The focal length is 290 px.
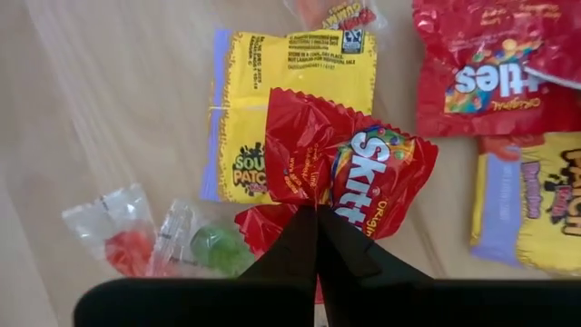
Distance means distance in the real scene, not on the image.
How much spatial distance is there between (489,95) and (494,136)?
18 millimetres

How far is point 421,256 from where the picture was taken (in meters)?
0.135

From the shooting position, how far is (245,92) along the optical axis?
0.444ft

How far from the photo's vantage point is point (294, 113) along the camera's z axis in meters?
0.105

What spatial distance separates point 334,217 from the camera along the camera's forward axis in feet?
0.301

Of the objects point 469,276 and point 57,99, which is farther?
point 57,99

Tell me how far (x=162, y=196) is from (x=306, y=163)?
84 millimetres

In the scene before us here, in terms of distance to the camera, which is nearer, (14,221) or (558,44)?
(558,44)

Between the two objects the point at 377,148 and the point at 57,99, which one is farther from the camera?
the point at 57,99

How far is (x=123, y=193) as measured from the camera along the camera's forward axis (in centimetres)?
14.9

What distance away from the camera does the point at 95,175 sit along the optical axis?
151 millimetres

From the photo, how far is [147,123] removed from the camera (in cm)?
15.0

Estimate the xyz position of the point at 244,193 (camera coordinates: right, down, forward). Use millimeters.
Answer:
(-22, 13, 135)

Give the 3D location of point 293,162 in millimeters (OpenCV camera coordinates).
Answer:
(0, -1, 106)

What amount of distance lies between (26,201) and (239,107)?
126mm

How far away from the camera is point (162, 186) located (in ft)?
0.485

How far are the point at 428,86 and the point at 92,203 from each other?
0.569ft

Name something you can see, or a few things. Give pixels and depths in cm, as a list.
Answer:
- yellow packet (243, 118): 13.5 cm
- red packet (349, 173): 10.7 cm
